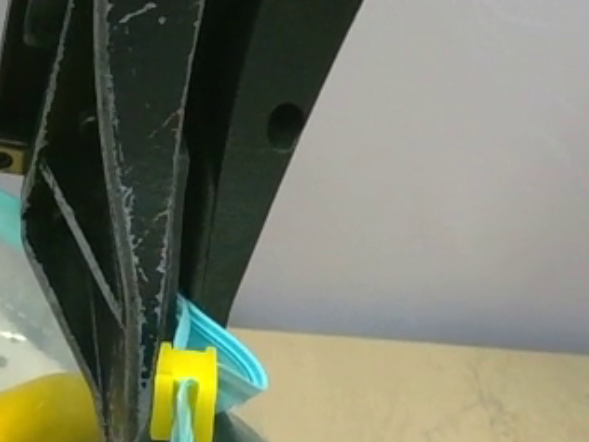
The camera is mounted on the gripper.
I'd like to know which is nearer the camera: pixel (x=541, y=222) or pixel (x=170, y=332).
pixel (x=170, y=332)
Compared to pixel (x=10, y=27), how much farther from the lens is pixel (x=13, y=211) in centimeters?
5.0 cm
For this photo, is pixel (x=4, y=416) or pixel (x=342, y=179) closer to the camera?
pixel (x=4, y=416)
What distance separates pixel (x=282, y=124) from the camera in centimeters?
16.8 cm
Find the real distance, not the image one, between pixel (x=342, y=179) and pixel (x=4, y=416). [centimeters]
52.2 cm
